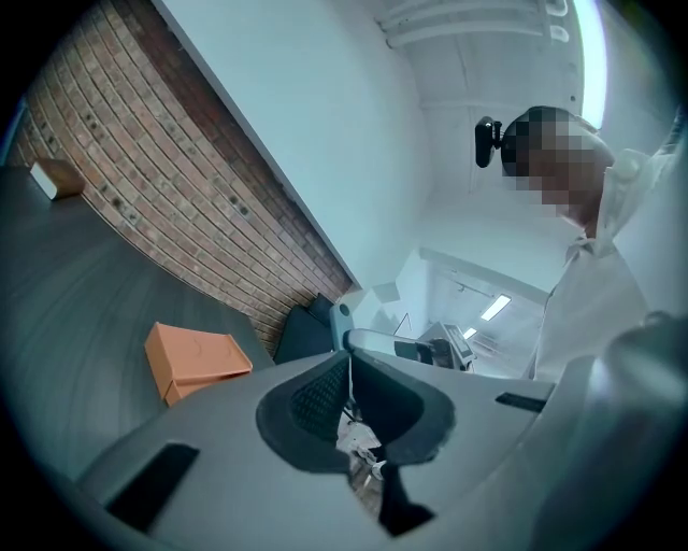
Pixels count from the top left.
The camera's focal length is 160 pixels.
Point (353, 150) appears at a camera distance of 818 mm.
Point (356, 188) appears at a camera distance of 954 mm.
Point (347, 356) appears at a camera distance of 101 mm.
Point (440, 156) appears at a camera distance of 1458 mm.
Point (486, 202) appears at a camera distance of 1437 mm.
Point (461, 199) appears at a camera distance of 1618 mm.
